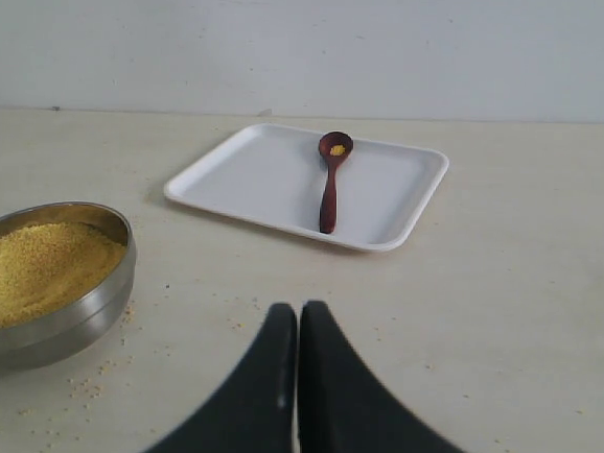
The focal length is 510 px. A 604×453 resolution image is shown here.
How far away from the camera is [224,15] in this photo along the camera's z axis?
63.0cm

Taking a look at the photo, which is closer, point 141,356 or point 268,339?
point 268,339

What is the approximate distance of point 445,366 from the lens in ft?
1.125

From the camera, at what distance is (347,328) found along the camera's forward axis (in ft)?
1.231

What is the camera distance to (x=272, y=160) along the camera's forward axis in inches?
23.25

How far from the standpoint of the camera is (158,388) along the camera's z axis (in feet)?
1.127

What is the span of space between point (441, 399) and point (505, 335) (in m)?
0.073

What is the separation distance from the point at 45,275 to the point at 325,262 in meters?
0.216

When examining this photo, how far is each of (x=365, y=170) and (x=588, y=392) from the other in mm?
305

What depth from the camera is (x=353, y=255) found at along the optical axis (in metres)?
0.442

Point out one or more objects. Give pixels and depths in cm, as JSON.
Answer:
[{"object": "metal bowl", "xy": [47, 286], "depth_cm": 37.7}, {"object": "spoon", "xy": [330, 182], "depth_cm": 52.6}]

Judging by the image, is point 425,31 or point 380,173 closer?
point 380,173

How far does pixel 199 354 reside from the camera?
364mm

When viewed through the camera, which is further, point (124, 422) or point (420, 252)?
point (420, 252)

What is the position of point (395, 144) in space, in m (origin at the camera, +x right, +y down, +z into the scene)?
(0.107, -0.094, 0.587)

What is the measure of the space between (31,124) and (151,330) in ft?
1.604

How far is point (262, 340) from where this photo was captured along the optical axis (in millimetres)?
96

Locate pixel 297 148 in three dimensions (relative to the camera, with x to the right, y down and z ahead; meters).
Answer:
(-0.006, -0.093, 0.611)
